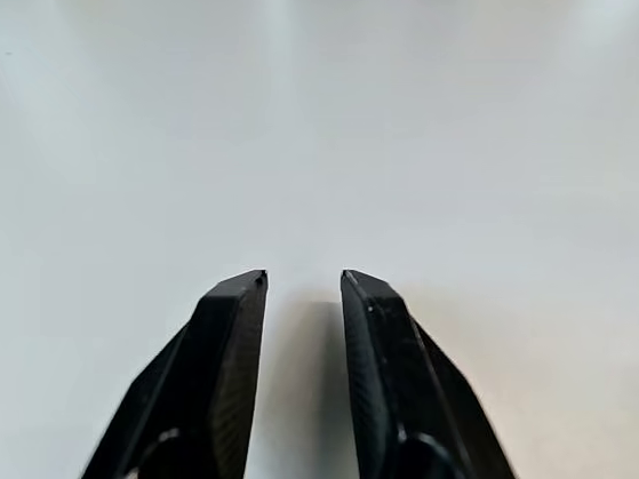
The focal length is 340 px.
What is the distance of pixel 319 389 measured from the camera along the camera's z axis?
9.4cm

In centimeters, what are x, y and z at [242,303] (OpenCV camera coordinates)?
(-1.6, 1.3, 7.1)

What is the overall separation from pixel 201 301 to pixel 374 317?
35 mm

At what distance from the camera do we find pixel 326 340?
104mm

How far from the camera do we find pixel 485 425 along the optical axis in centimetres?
5.8

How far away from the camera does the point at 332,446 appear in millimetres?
83

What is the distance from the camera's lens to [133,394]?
0.059 meters

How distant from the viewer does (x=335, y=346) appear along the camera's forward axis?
102 mm

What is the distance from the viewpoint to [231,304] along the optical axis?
0.227ft

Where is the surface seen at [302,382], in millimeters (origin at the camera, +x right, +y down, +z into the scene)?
(-5, 41, 95)

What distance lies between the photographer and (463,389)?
0.196 feet

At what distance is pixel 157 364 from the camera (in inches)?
2.40

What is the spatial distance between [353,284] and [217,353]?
3.9cm

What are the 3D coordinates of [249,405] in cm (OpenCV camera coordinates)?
(-1.5, 3.6, 7.2)
